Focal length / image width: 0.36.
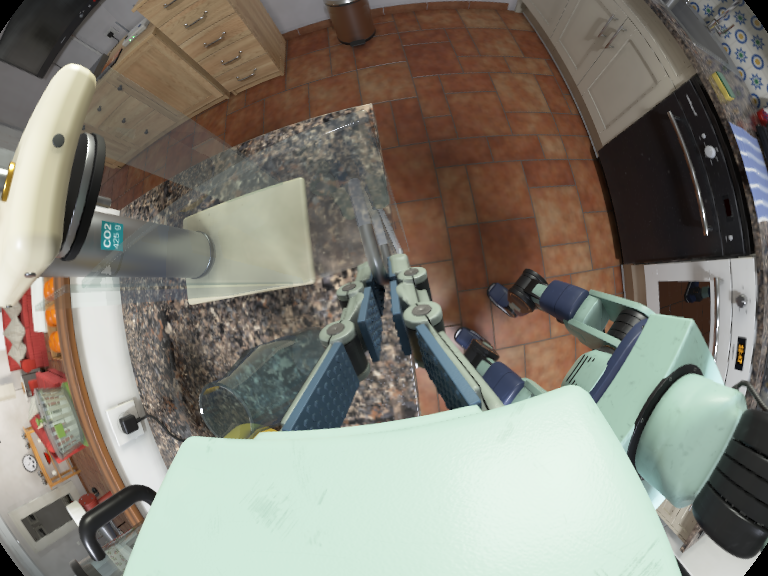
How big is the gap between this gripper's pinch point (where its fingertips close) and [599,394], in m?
0.390

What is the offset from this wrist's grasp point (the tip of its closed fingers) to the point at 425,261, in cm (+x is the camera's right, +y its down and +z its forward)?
(18.6, -11.9, 107.3)

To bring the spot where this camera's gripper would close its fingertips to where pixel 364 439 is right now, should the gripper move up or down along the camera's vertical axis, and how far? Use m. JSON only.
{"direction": "down", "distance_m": 0.028}

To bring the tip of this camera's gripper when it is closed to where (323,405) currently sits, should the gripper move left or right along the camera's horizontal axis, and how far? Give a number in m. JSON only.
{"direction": "left", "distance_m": 0.022}

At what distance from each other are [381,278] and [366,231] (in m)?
0.027

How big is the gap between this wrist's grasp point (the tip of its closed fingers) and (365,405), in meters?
0.250

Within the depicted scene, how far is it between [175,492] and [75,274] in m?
0.293

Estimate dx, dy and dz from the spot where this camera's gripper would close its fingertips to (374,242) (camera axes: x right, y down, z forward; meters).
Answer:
(-0.006, -0.024, -0.023)

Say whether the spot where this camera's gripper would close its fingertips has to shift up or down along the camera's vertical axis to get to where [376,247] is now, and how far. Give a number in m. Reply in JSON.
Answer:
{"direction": "up", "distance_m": 0.021}

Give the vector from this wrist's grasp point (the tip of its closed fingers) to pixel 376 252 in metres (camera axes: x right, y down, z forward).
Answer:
(-0.005, -0.018, -0.023)

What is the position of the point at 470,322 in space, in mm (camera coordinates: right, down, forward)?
(396, 158, 1223)

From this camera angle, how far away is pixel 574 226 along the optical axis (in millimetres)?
1144

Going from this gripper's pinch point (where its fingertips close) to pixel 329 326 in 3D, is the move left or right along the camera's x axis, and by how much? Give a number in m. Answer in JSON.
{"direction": "left", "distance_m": 0.025}

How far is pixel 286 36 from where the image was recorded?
50.21 inches

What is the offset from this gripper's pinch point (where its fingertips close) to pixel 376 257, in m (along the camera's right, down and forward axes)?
(-0.005, -0.015, -0.023)

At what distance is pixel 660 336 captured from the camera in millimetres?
205

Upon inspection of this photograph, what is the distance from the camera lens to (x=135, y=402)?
1.348ft

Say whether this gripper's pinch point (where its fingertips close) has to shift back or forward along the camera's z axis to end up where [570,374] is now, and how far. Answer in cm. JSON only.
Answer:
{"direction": "forward", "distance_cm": 23.8}

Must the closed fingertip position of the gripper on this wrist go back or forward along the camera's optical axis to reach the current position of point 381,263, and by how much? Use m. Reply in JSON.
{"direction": "back", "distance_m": 0.021}
